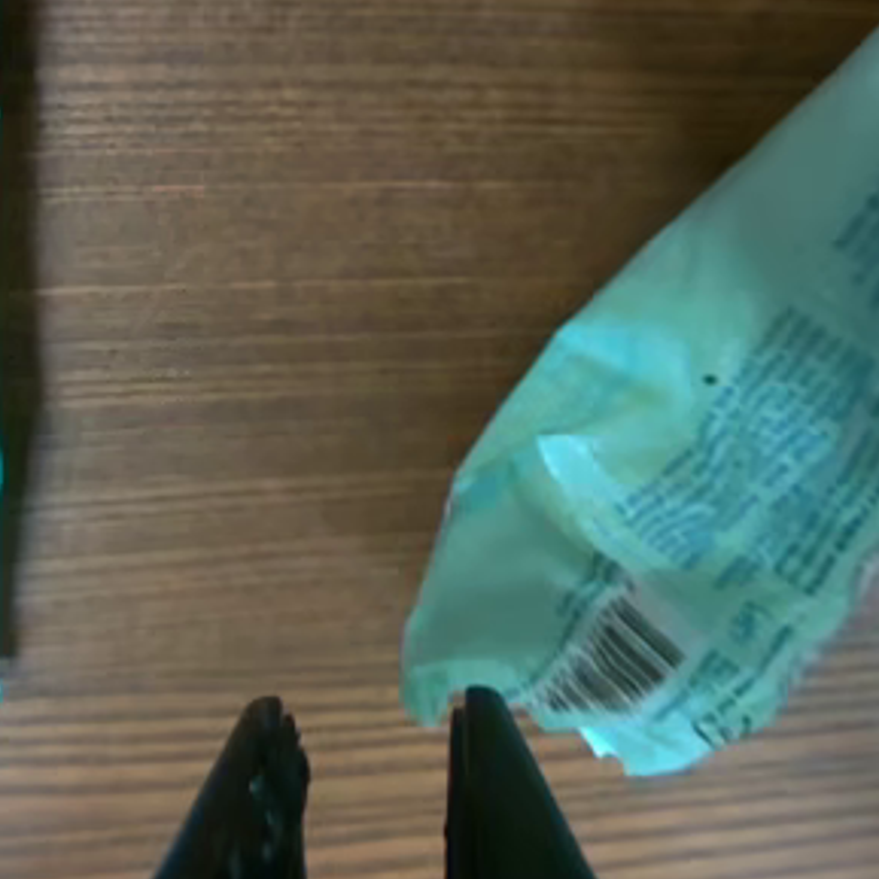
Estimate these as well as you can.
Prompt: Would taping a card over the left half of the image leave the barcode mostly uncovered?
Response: yes

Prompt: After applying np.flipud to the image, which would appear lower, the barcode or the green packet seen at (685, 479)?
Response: the green packet

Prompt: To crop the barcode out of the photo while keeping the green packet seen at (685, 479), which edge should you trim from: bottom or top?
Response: bottom

